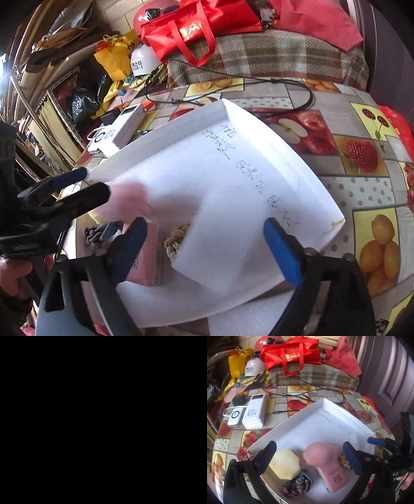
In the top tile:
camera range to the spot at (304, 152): 196 millimetres
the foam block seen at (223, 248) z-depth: 155 millimetres
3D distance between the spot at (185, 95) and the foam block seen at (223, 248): 378 millimetres
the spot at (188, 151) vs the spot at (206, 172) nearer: the spot at (206, 172)
